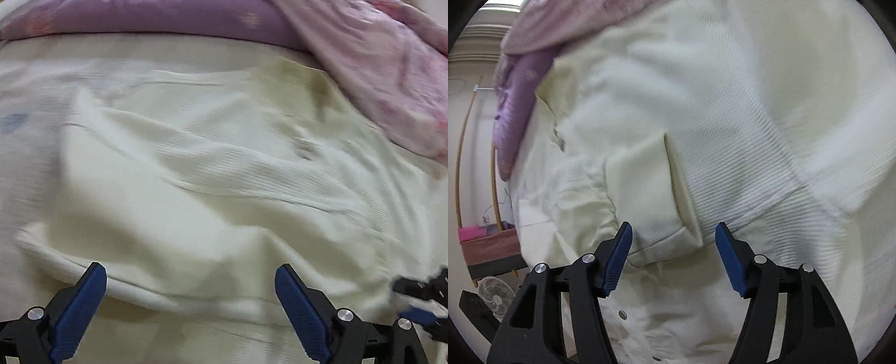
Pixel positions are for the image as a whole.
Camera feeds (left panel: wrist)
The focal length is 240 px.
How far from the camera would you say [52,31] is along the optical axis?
1.244ft

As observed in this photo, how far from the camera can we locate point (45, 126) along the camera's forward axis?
9.94 inches

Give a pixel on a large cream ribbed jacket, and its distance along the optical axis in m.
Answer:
(210, 169), 0.247 m

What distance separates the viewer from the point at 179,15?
377mm

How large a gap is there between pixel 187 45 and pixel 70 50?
246 mm

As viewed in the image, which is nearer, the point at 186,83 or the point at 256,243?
the point at 256,243

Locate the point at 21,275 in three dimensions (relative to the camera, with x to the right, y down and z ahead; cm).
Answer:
(-20.3, 9.2, 16.0)

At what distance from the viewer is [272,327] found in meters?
0.180

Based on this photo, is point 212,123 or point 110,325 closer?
point 110,325

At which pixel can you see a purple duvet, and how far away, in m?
(175,11), 0.373 m

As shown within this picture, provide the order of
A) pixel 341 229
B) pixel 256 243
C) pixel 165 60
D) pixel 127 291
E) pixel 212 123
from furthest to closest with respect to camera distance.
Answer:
pixel 165 60, pixel 212 123, pixel 341 229, pixel 256 243, pixel 127 291

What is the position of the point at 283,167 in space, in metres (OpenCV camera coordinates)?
(0.067, -0.017, 0.263)

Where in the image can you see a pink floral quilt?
[402, 69]

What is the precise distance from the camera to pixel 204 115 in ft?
0.953

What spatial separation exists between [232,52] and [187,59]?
0.085 metres

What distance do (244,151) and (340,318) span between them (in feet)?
0.708

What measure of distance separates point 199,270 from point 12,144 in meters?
0.308

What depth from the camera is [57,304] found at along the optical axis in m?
0.064

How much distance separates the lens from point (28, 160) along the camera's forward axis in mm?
223

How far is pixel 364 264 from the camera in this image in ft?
0.728
